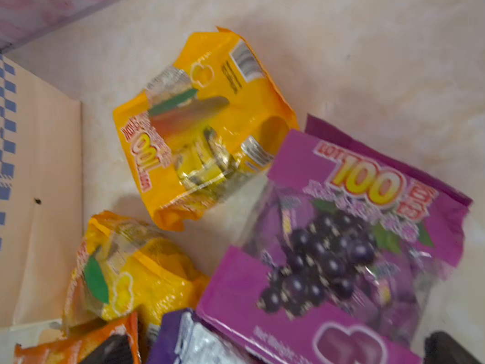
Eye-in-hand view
If this image were rotated a full 360 degrees, on which side of the orange packet seen at column 44, row 362 would the purple packet seen at column 352, row 238 be, left or right?
(1) right (2) left
(1)
Splitting the photo down the middle, which half would be wrong to throw away if the purple packet seen at column 352, row 238 is needed, left or right?
(1) left (2) right
(2)
If rows were numbered upward starting from the bottom edge, which of the large yellow packet seen at column 202, row 130 or the purple packet seen at column 352, row 238 would be in a higher-numbered row?
(1) the purple packet (2) the large yellow packet
(2)
Should a gripper that must stay clear of the orange packet seen at column 44, row 362 avoid moving right from the large yellow packet seen at column 202, row 130, as seen by the camera?
(1) yes (2) no
(2)
